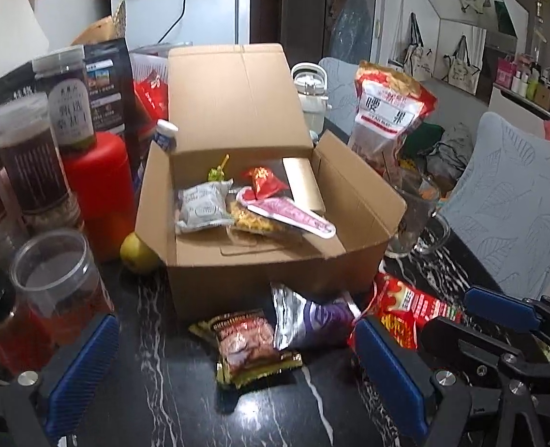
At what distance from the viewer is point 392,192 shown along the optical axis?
0.321 meters

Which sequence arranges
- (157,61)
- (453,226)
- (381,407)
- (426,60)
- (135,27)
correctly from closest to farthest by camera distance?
(381,407) → (157,61) → (453,226) → (135,27) → (426,60)

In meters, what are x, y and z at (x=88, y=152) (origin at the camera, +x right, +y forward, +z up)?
(-0.197, 0.267, 0.078)

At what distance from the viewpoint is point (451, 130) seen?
74.87 inches

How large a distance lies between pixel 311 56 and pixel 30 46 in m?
3.234

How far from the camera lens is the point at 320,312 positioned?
0.847 feet

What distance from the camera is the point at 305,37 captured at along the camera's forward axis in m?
2.955

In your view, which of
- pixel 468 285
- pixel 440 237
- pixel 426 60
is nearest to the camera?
pixel 468 285

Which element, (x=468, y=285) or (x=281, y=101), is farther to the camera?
(x=281, y=101)

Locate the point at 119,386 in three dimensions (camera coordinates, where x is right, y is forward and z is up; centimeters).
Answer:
(-14.2, 22.2, -15.6)

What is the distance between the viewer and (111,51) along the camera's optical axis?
32.7cm

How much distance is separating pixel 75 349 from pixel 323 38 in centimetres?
338.1

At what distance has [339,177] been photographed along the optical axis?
1.348ft

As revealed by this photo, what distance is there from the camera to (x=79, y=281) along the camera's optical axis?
20.4 cm

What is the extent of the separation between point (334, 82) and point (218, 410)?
38.83 inches

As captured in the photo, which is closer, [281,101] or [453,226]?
[281,101]

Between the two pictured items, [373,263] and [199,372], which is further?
[373,263]

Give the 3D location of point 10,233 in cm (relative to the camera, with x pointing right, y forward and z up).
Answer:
(-24.4, 19.5, -0.8)

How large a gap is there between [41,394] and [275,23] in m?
4.141

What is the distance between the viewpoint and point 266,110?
1.558 feet

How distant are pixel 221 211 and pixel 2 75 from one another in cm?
41.4

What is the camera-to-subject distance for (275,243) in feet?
1.331

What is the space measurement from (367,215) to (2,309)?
0.395 meters
